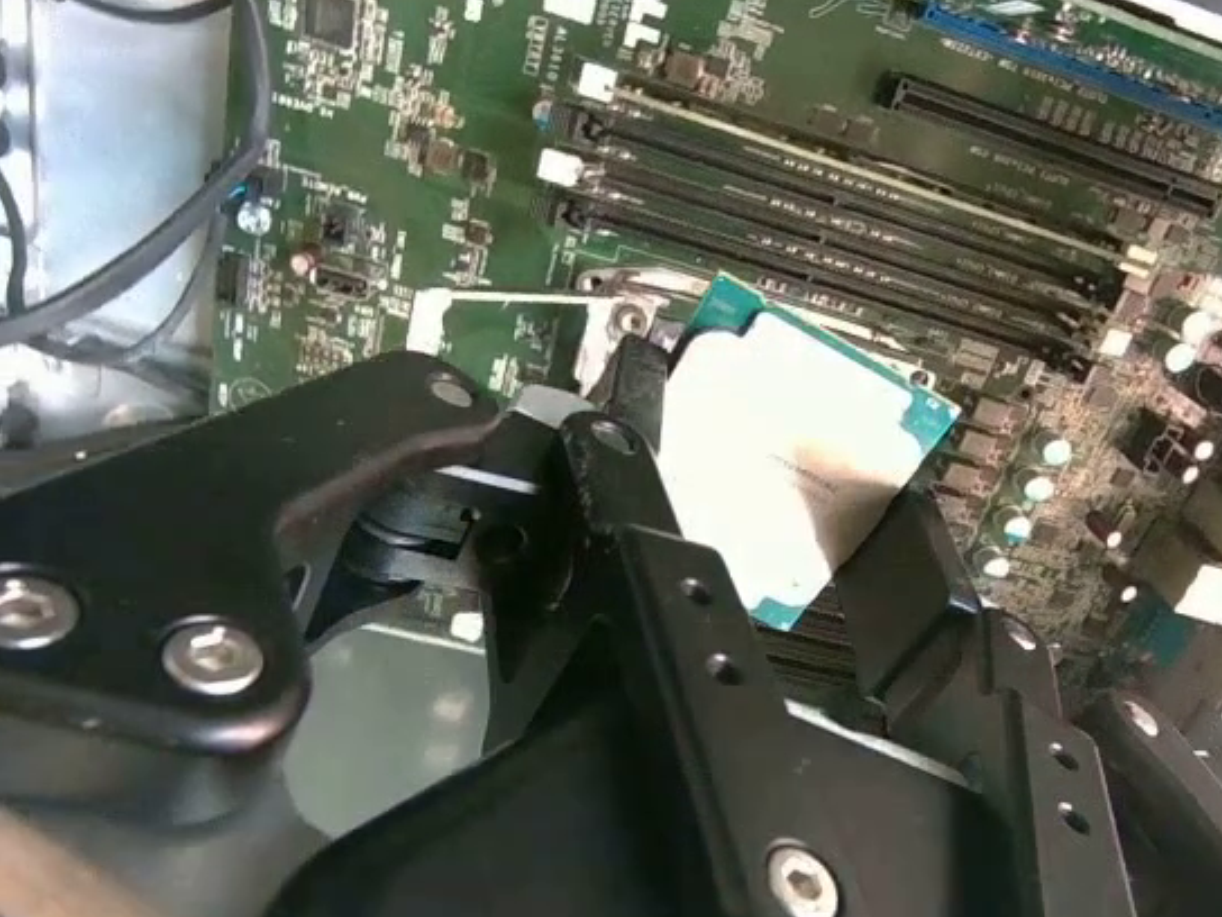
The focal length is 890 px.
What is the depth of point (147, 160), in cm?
23.1
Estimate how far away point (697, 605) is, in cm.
8.4
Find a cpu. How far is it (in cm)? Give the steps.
Position in the image: (785, 473)
Edges: (663, 400), (875, 523)
Size in the image = √((875 − 663)² + (523 − 400)²) = 245 px
True size ≈ 4.1 cm
Depth = focal length × true size / size in the image = 890 × 4.1 / 245 = 14.9 cm
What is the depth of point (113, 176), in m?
0.233
